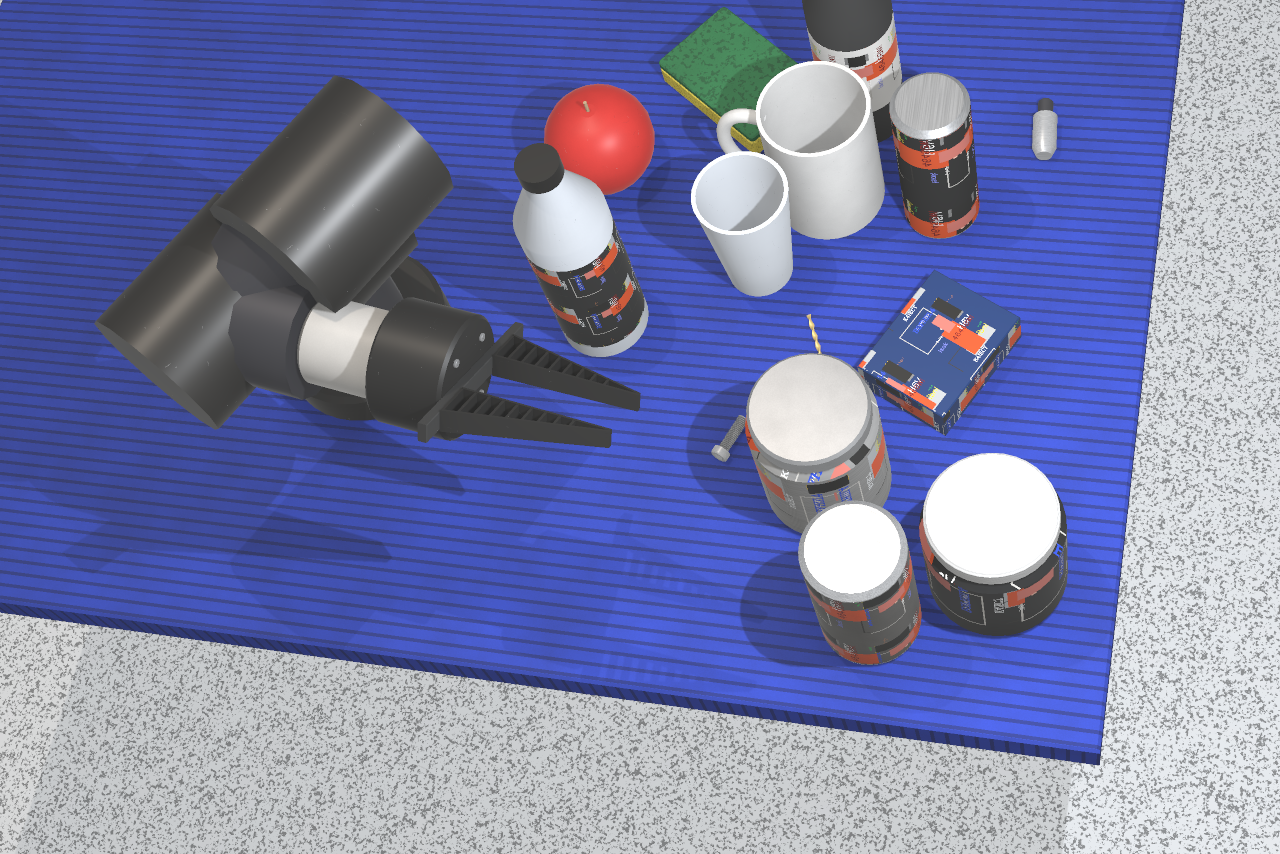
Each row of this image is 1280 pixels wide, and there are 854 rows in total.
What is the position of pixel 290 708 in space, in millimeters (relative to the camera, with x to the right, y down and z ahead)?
(-382, 307, 2168)

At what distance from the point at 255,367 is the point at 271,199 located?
103mm

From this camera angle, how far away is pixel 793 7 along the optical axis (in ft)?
5.01

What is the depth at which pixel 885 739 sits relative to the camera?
202.1 centimetres

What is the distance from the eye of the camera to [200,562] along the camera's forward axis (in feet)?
4.65

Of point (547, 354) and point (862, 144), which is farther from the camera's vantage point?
point (862, 144)

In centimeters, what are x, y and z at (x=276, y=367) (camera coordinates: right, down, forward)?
(-21.3, -3.5, 116.1)

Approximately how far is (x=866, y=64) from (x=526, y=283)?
0.970ft

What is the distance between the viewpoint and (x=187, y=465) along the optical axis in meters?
1.46

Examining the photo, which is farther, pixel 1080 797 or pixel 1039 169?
pixel 1080 797

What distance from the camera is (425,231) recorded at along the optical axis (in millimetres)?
1505

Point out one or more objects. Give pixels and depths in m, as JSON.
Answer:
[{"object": "plug", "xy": [1044, 130], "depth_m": 1.415}, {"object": "cup", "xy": [742, 206], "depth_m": 1.403}]

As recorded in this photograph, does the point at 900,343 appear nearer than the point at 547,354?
No

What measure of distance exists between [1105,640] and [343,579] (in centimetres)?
52.0

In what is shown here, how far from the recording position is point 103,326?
117.2 cm

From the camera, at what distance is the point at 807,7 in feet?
4.42

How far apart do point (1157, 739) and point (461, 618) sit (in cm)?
89.7

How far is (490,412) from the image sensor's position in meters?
1.14
